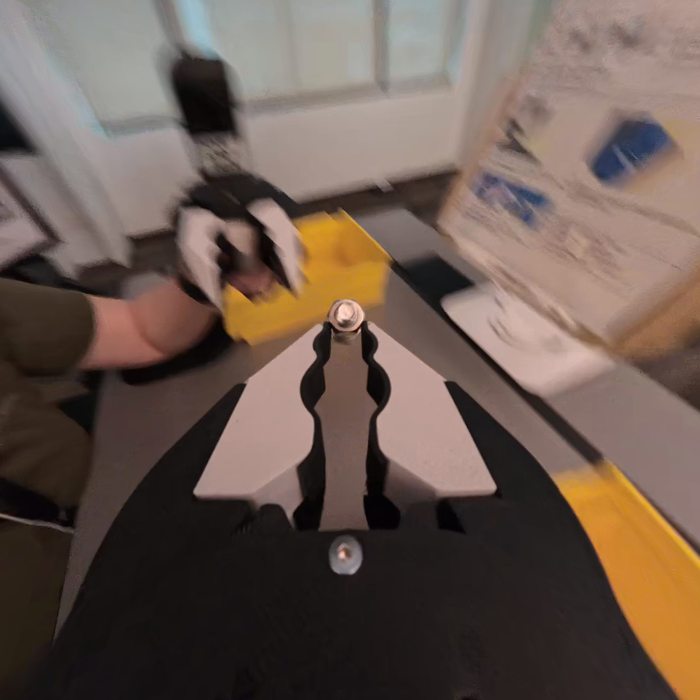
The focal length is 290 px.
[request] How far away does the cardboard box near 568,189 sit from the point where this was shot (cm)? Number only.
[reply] 31.6
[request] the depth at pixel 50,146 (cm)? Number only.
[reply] 179.6
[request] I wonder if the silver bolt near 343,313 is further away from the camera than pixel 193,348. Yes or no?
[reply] no
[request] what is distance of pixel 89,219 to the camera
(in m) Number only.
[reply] 2.003
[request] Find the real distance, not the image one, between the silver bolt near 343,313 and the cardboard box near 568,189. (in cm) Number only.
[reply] 33.7
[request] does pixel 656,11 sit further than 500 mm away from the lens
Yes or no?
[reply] no
